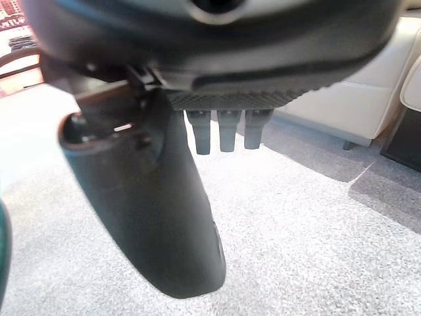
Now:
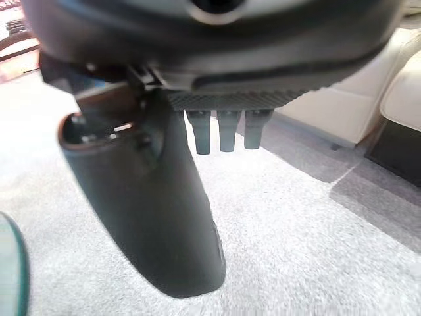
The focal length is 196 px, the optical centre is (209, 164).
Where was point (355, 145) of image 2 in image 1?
[371, 141]
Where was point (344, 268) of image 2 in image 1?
[377, 273]
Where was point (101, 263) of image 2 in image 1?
[98, 273]
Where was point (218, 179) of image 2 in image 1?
[225, 181]
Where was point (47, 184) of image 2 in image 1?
[42, 191]
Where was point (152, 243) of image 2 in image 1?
on the gripper
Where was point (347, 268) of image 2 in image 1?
[380, 272]
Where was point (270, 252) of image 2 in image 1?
[291, 257]
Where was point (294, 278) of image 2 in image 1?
[321, 286]
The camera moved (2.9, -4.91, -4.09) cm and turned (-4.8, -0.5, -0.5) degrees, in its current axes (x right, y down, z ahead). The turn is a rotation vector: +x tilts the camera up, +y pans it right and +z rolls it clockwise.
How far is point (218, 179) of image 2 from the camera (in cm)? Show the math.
Same point in image 1: (225, 181)
Lens distortion: small
Without the rotation = (225, 181) rotated by (4.8, 0.5, 0.5) degrees = (227, 165)
Disparity in y = 165 - 179 = -14 px
Pixels from centre = 165 - 164 = 1 px
Depth = (focal length × move down - pixels from centre × move ahead) / disparity = (196 × (-4.91) - 1 × (-4.09)) / (-14) = (-962.36 - (-4.09)) / (-14) = -958.27 / (-14) = 68.4 cm
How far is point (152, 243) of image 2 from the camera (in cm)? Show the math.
Same point in image 1: it moves with the camera, so can't triangulate
Depth ≈ 6.2 cm
